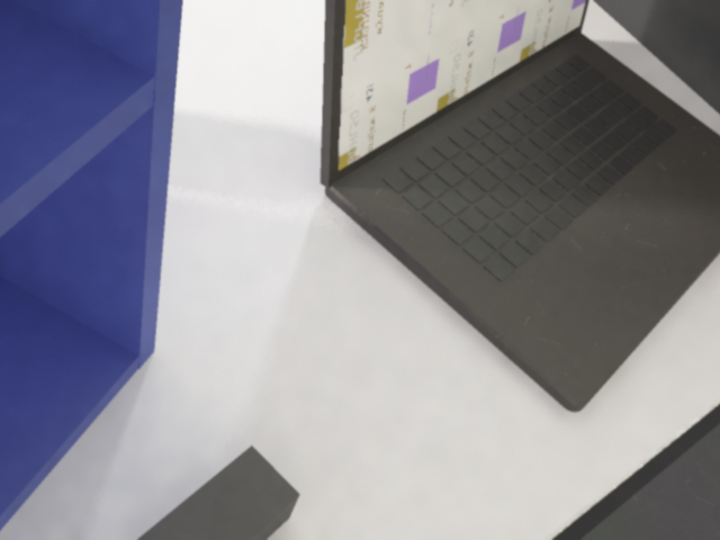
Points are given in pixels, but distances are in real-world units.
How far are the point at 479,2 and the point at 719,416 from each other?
1.769ft

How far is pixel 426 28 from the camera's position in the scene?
0.571 metres

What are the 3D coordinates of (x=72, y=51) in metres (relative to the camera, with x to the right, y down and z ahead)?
(-0.103, -0.079, 0.312)

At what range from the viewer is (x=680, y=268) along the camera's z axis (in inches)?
23.98

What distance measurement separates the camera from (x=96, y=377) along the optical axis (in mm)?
453

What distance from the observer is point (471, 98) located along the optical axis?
67.0cm

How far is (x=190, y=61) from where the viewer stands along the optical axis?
638mm

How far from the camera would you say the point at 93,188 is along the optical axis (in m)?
0.379

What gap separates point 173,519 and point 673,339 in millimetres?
362

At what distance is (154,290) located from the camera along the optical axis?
43.3 centimetres

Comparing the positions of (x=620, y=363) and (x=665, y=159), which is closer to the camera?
(x=620, y=363)

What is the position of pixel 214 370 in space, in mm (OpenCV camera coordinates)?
(-83, 57, 487)

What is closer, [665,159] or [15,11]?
[15,11]

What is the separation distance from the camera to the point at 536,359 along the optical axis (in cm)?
52.9

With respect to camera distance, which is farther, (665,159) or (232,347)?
(665,159)

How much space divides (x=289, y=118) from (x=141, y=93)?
319mm

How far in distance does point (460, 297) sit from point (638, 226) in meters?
0.172
